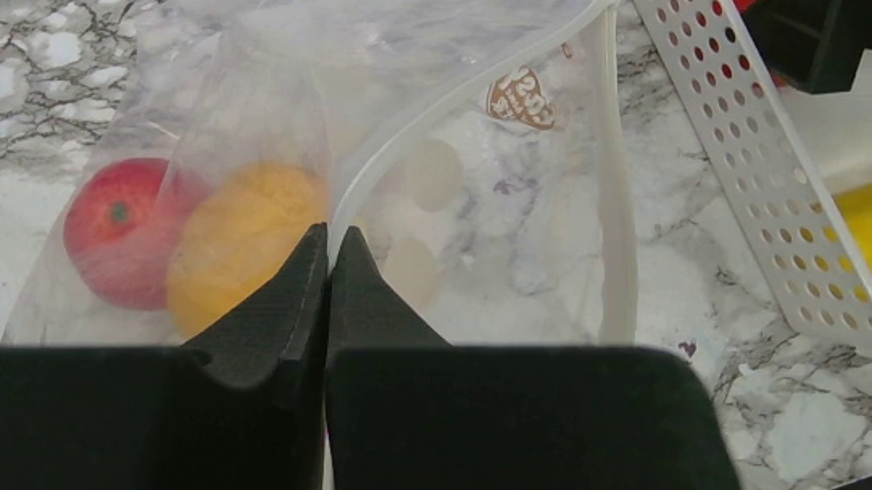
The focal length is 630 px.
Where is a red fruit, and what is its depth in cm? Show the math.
Position in the image: (121, 231)
Edges: (101, 296), (155, 157)
Apparent size = sqrt((155 - 101)^2 + (296 - 157)^2) = 149 px
Physical size ≈ 6.9 cm
Depth = focal length * physical size / apparent size = 630 * 6.9 / 149 = 29.2 cm
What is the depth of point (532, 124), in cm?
36.5
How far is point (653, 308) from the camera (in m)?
0.352
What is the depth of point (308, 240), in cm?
13.0
